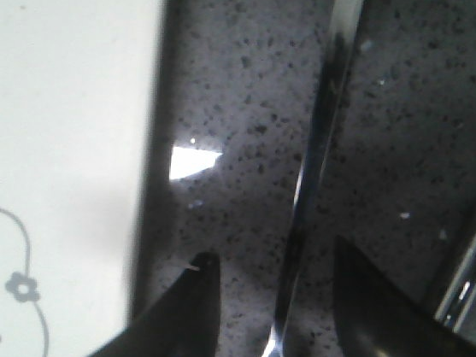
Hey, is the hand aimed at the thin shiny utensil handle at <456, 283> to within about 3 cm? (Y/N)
N.
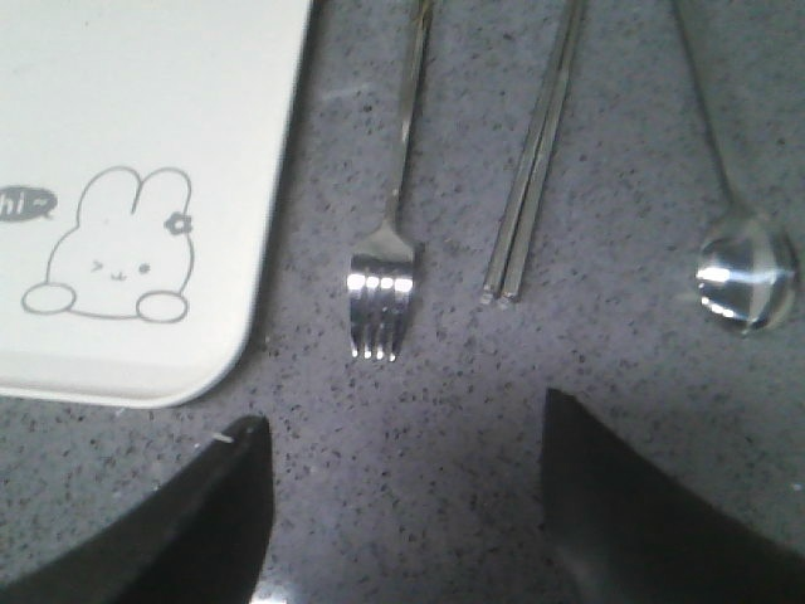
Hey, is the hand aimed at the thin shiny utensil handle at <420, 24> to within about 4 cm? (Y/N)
N.
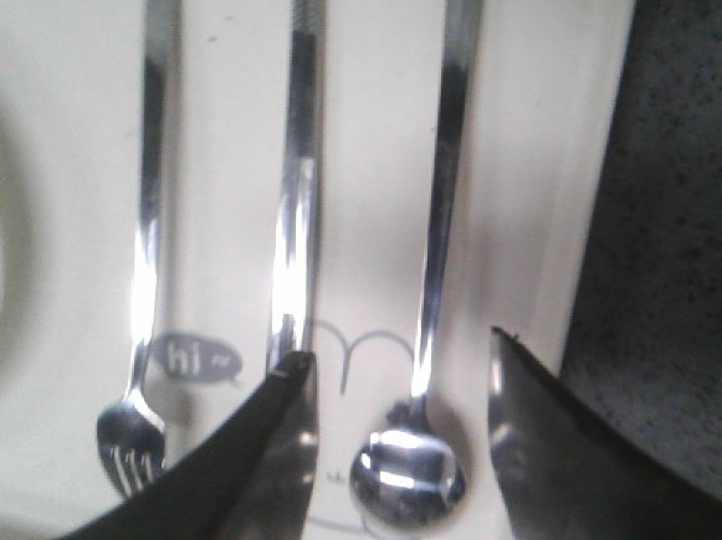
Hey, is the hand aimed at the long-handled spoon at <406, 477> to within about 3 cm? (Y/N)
N.
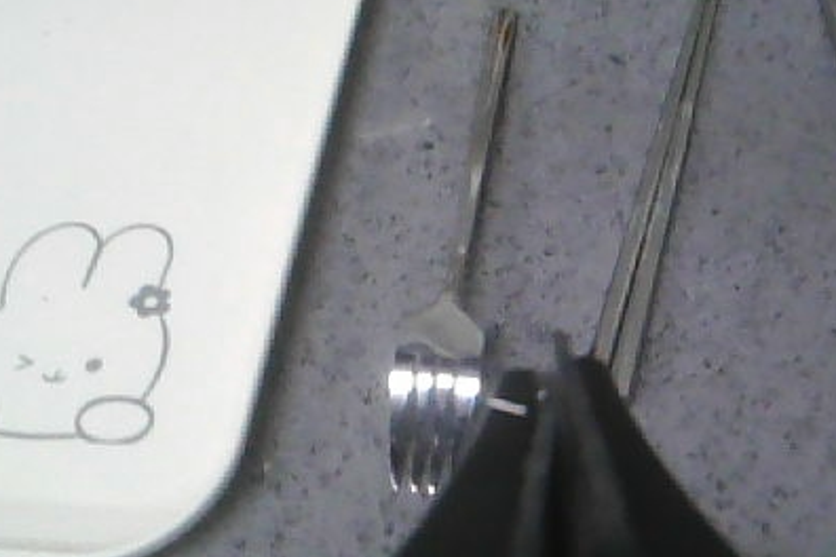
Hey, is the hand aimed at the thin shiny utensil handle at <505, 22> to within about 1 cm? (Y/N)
N.
